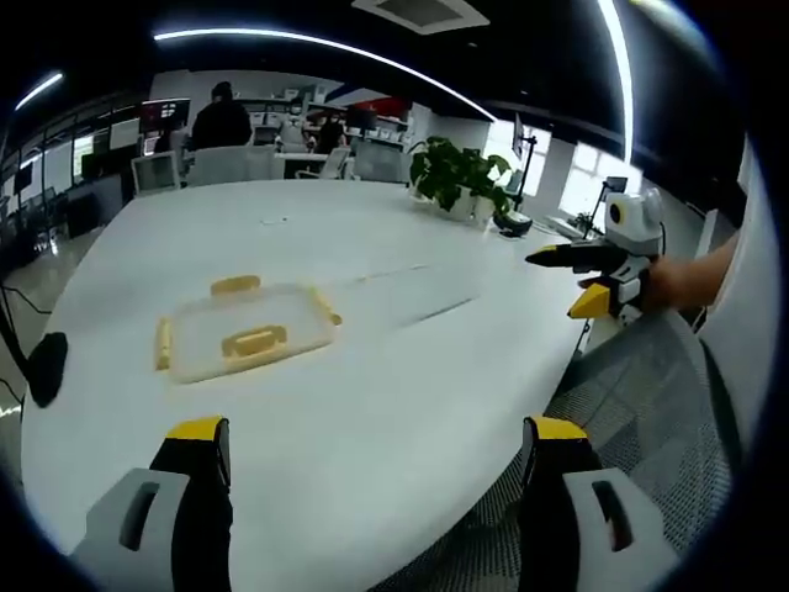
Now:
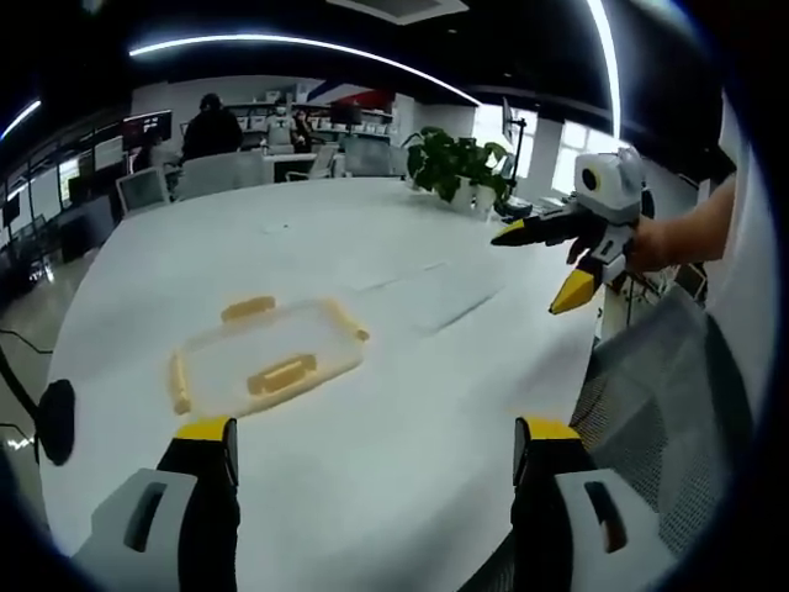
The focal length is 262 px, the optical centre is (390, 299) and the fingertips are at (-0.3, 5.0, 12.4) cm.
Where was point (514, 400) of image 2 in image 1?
[484, 394]
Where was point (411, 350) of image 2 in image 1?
[381, 338]
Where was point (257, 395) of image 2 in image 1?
[229, 357]
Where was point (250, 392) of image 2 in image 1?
[224, 354]
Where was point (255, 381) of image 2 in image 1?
[228, 344]
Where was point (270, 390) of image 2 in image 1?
[241, 354]
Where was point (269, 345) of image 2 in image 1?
[248, 321]
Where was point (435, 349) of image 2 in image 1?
[407, 339]
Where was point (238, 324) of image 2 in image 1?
[224, 299]
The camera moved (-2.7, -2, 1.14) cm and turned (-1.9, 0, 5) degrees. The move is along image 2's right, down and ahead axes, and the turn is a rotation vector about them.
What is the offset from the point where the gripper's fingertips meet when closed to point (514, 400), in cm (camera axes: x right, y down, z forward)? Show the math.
Match in image 1: (484, 394)
Lens distortion: too large to triangulate
Depth by eye ≈ 21.9 cm
Right of the camera ≈ 12.0 cm
Down from the camera ≈ 9.8 cm
From the fingertips = (right, down, depth) - fingertips = (12.0, 9.8, 21.9) - (-0.3, 5.0, 12.4) = (12.3, 4.8, 9.5) cm
Between the fingers? no
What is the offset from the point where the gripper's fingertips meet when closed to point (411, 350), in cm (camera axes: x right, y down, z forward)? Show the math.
Match in image 1: (381, 338)
Lens distortion: small
With the camera's turn undone = (381, 338) rotated by (1.9, 0, -5) degrees = (384, 330)
Shift in x = 384 - 411 = -27 px
Pixels from centre = 384 - 390 = -6 px
Depth = (focal length * move right - pixels from centre * move ahead) / shift = (262 * (-2.7) - (-6) * 1.14) / (-27) = (-707.4 - (-6.84)) / (-27) = -700.56 / (-27) = 25.9 cm
Right of the camera ≈ 2.1 cm
Down from the camera ≈ 5.2 cm
From the fingertips = (right, down, depth) - fingertips = (2.1, 5.2, 25.9) - (-0.3, 5.0, 12.4) = (2.4, 0.2, 13.5) cm
Between the fingers? no
